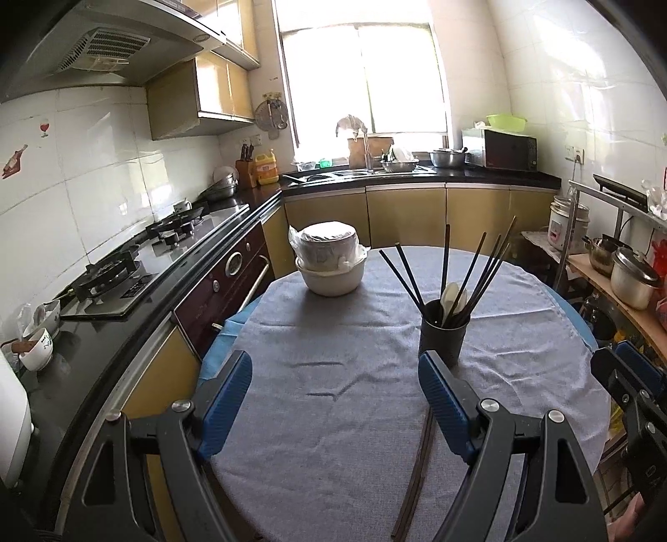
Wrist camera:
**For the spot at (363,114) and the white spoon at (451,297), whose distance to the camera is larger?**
spot at (363,114)

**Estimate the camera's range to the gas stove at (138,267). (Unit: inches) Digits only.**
21.5

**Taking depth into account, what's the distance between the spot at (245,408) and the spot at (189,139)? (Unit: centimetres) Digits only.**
155.9

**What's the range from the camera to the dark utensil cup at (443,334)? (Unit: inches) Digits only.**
13.8

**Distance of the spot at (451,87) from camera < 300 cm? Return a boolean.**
true

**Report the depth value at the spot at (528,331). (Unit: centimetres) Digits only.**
42.0

